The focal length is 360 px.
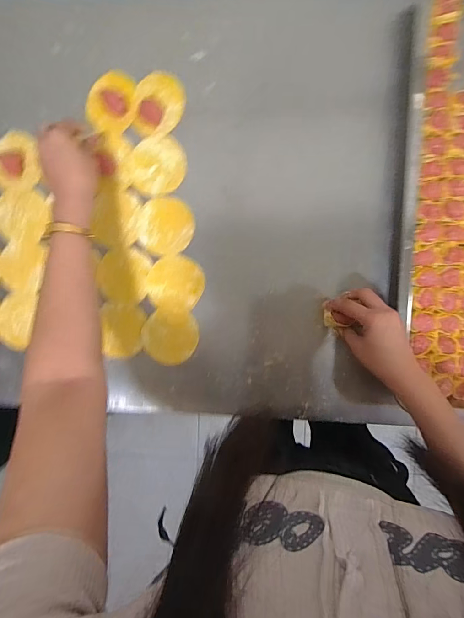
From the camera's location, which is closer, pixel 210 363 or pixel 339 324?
pixel 339 324

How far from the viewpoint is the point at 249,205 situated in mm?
502

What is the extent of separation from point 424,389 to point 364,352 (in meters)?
0.074

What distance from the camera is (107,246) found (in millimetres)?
531

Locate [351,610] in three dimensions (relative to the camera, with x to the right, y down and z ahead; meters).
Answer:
(0.062, 0.158, 0.189)

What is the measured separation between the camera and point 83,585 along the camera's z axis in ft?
0.697

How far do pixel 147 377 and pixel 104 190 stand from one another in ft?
0.933

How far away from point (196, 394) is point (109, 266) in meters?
0.229

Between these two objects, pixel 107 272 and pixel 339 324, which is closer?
pixel 339 324

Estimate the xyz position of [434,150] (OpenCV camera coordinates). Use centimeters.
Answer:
(26.3, -20.6, 46.7)

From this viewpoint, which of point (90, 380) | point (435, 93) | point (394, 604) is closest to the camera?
point (394, 604)

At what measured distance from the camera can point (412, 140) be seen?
45.9cm

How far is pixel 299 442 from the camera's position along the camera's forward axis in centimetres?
84.8

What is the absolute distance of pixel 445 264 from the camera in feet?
1.559

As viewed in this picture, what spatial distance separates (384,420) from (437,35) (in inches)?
20.09

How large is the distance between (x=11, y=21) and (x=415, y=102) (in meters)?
0.607

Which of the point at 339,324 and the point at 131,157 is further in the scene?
the point at 131,157

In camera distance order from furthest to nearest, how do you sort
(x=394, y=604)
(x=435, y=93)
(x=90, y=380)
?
(x=435, y=93), (x=90, y=380), (x=394, y=604)

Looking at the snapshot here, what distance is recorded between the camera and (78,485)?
0.261 metres

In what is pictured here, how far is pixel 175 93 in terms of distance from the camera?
1.700 feet

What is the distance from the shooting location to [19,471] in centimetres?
26.5

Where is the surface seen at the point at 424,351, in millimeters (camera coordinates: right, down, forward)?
(257, 56, 480)

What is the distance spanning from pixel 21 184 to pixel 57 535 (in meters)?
0.505
